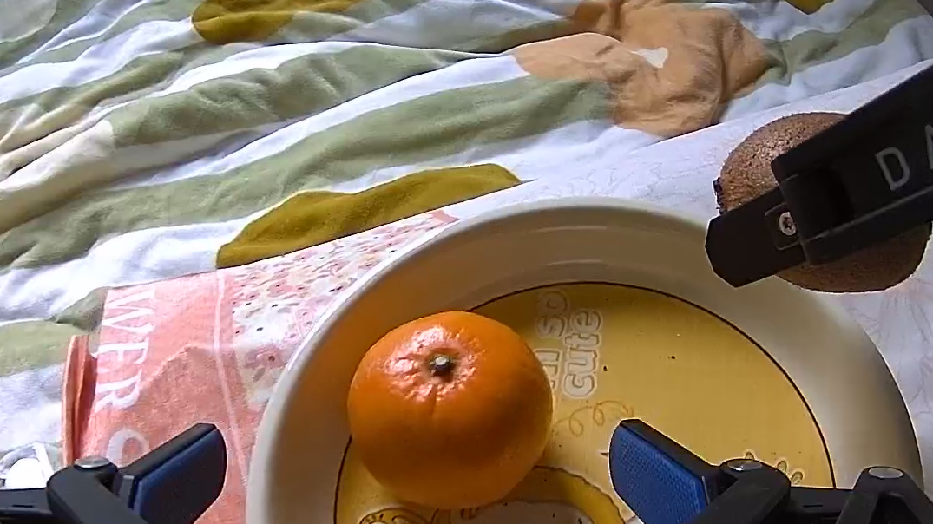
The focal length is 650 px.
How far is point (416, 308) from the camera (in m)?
0.22
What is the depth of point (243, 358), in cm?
23.7
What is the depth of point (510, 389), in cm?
16.8
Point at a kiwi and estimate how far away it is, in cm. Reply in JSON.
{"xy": [752, 173], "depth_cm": 14.4}
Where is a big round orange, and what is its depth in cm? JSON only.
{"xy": [449, 408], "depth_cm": 16.3}
